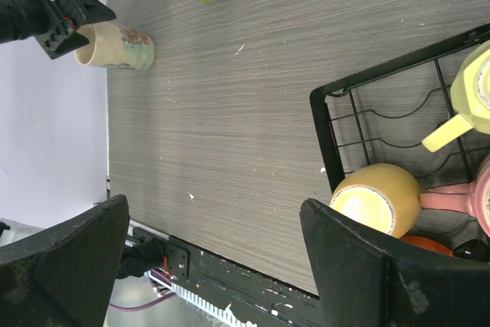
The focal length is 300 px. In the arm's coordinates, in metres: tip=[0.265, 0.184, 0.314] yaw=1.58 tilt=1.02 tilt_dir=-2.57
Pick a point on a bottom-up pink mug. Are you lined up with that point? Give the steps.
Bottom-up pink mug: pixel (480, 199)
Spot straight below the gripper: (343, 175)
Gap right in the picture ≈ 0.106 m
Gap up in the picture ≈ -0.007 m
Picture right, in the arm's axes = (cos(yaw), sin(yaw)) = (cos(1.58), sin(1.58)) = (-0.009, 1.000)
Picture up, in the arm's axes = (-sin(yaw), cos(yaw)) = (-1.000, -0.009)
Move = gap right * picture right + gap up * picture up = 0.106 * (-0.009, 1.000) + (-0.007) * (-1.000, -0.009) = (0.006, 0.106) m
Goal = tip + move = (0.265, 0.184) + (0.006, 0.106) = (0.271, 0.290) m
Length of the move = sqrt(0.006^2 + 0.106^2) = 0.106 m
Lined up (within 0.02 m)? 0.106 >= 0.02, so no
